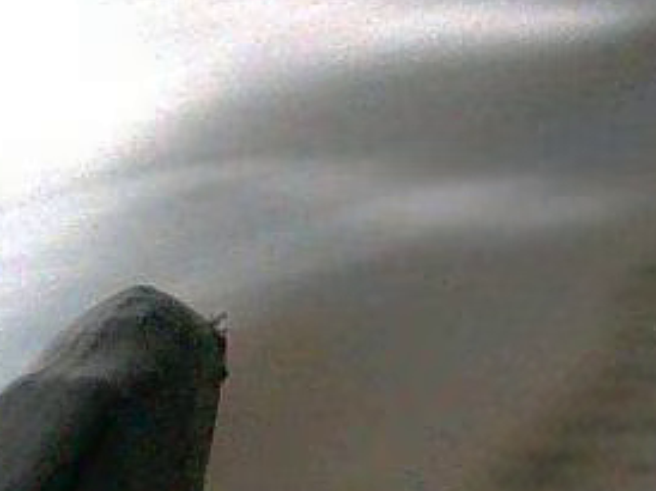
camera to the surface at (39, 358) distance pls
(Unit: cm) Approximately 10.3 cm
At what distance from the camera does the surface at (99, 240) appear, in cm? Approximately 11.1 cm
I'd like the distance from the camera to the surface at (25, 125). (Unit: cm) Approximately 11.9 cm
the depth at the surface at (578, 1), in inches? Approximately 7.3 in
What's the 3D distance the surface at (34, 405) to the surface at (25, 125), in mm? Approximately 53 mm
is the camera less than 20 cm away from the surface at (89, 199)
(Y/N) Y
